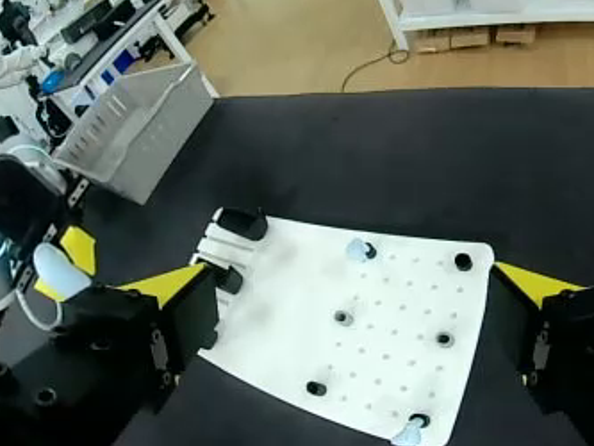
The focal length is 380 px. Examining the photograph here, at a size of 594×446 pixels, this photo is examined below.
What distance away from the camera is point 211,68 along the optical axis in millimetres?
2596

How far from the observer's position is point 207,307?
0.358 ft

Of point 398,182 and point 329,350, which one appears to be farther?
point 398,182

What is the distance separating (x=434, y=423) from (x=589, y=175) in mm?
225

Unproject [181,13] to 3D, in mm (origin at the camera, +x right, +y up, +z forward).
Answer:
(-1228, 1963, 3185)

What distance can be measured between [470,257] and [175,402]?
0.990 ft

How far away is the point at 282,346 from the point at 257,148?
263mm

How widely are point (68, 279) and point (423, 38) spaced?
1.794 m

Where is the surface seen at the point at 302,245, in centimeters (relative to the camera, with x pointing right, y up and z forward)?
(0.5, -2.1, 35.0)

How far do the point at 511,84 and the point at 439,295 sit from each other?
1336 millimetres

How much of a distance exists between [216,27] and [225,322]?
337.8cm

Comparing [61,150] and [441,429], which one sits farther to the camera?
[61,150]

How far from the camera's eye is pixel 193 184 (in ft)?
1.655

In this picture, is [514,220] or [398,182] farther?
[398,182]

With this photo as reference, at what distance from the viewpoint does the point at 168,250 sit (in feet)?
1.506

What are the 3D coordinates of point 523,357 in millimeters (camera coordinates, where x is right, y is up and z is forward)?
(51, -36, 75)

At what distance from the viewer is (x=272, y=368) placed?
0.300 m

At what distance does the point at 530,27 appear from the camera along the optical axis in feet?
4.038

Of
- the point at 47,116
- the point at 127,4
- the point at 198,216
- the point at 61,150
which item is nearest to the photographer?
the point at 198,216

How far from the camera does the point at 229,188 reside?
18.17 inches

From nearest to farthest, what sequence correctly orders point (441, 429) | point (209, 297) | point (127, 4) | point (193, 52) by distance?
point (209, 297) < point (441, 429) < point (127, 4) < point (193, 52)

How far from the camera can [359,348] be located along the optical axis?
273mm

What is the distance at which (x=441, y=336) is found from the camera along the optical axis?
0.237 metres
